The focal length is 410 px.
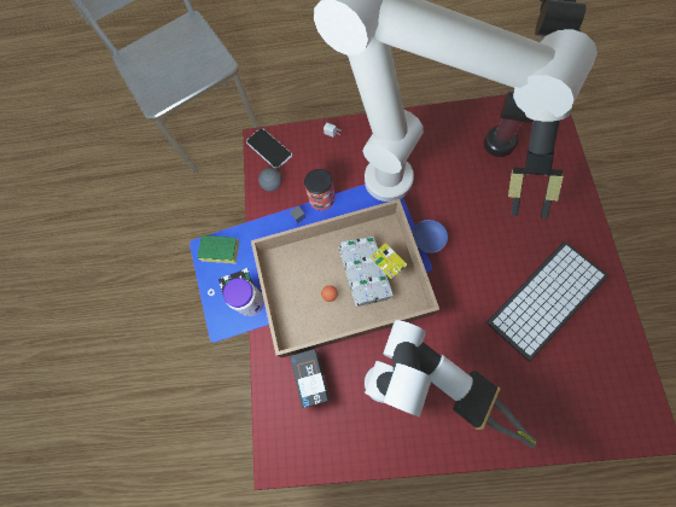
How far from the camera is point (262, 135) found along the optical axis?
4.030 ft

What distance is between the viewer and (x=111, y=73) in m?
2.309

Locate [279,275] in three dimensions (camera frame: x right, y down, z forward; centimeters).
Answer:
(-15.8, 6.1, 109.0)

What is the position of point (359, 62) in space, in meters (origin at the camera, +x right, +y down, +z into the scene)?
(0.038, -0.345, 0.739)

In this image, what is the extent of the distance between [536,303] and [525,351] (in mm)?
123

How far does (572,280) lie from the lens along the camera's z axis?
3.378 ft

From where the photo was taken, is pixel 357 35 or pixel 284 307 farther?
pixel 284 307

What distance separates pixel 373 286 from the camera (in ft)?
3.330

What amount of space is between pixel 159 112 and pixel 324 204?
970mm

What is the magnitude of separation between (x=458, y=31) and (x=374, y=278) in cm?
55.9

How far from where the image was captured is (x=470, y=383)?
781mm

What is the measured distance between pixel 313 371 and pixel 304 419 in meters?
0.134

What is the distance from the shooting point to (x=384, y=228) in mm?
1114

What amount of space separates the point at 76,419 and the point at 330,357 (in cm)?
138.7

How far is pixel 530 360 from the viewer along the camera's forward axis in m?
0.980

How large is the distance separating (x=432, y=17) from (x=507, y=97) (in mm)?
436

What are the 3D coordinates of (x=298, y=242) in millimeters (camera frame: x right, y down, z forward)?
(-108, -31, 1117)

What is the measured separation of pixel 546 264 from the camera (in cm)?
104.9

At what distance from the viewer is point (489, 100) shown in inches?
48.32
